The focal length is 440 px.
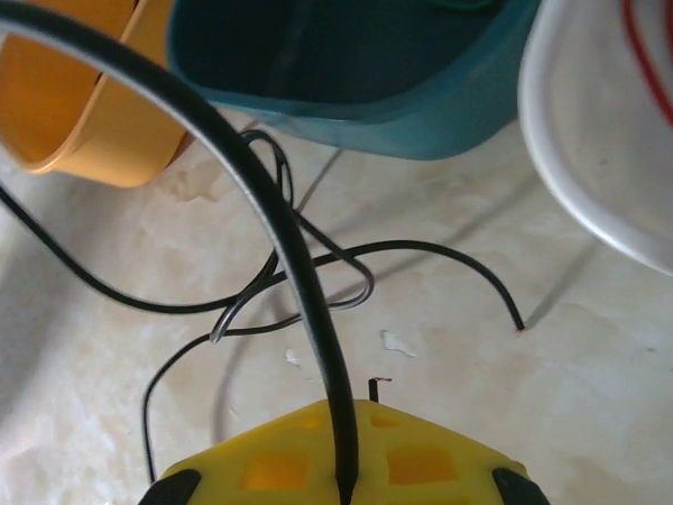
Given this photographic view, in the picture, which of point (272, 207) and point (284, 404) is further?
point (284, 404)

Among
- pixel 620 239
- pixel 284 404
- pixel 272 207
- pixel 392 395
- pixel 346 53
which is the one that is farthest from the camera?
pixel 346 53

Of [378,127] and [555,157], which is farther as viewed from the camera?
[378,127]

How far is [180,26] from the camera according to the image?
0.648 ft

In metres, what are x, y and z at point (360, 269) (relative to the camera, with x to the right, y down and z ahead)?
(0.011, 0.008, 0.196)

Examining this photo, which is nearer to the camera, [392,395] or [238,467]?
[238,467]

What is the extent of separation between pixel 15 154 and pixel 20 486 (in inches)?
8.77

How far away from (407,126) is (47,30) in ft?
0.34

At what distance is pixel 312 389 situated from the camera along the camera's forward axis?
7.70 inches

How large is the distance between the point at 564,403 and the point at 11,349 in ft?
1.27

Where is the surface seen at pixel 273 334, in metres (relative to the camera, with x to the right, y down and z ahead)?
(-0.031, 0.040, 0.214)

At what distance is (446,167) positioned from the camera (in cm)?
18.6

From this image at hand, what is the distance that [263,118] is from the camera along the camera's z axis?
0.568ft

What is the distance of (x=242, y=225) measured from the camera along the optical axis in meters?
0.24

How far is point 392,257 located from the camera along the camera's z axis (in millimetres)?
190

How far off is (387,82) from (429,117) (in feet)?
0.28

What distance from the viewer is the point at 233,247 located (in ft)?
0.79

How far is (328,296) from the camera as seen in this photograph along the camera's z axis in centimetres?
20.2

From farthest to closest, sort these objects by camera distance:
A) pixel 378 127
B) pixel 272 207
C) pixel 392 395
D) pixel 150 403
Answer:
pixel 150 403 → pixel 392 395 → pixel 378 127 → pixel 272 207

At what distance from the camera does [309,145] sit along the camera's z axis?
0.23m

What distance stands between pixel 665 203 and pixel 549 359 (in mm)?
63

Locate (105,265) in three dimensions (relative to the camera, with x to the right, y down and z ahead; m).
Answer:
(-0.158, 0.009, 0.302)

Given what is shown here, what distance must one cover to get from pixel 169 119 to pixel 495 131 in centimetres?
19.0
